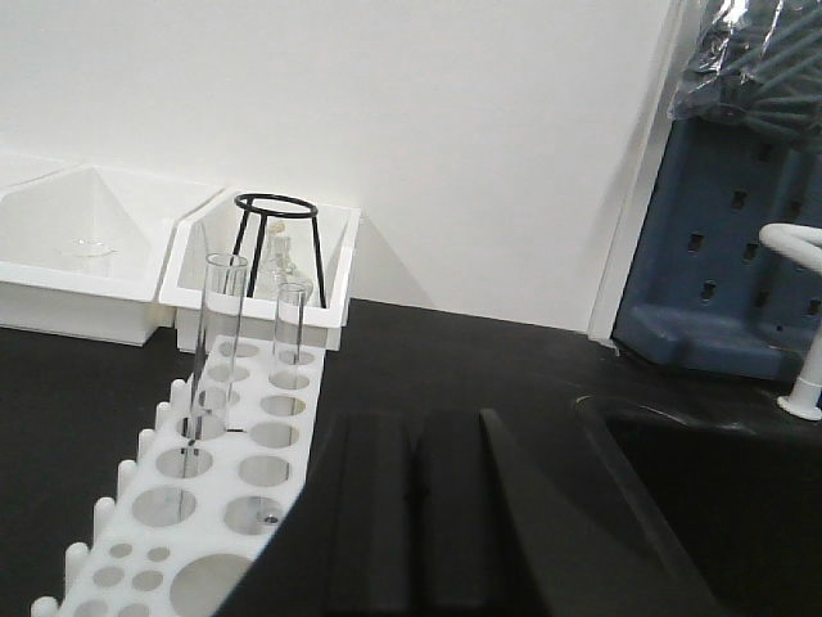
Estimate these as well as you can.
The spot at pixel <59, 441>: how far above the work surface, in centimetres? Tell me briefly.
It's 0.0 centimetres up.
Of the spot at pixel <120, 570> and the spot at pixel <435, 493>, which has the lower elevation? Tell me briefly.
It's the spot at pixel <120, 570>.
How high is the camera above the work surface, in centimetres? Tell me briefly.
The camera is at 26.1 centimetres.
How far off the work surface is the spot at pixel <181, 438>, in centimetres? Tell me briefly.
Its height is 9.5 centimetres.
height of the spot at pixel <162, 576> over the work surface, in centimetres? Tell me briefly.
It's 9.3 centimetres up.
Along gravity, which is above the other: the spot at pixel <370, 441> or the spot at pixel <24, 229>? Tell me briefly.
The spot at pixel <370, 441> is higher.
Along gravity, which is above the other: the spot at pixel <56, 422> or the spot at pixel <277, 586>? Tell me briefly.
The spot at pixel <277, 586> is higher.
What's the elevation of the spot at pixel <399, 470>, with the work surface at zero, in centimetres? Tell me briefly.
It's 20.9 centimetres up.
